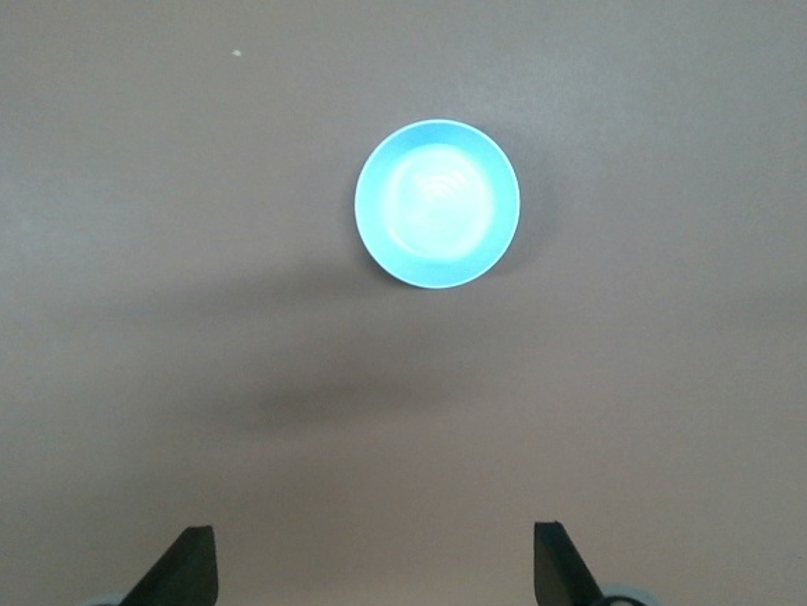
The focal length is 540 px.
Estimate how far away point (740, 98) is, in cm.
40.3
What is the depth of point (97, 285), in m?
0.46
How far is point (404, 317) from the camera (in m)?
0.46
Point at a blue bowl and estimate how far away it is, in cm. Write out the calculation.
Pixel: (437, 204)
Opposite edges: (378, 263), (496, 145)
Apparent size = √((496 - 378)² + (263 - 145)²) = 167 px
Actual size ≈ 12.7 cm
Depth = focal length · actual size / apparent size = 540 · 12.7 / 167 = 41.1 cm
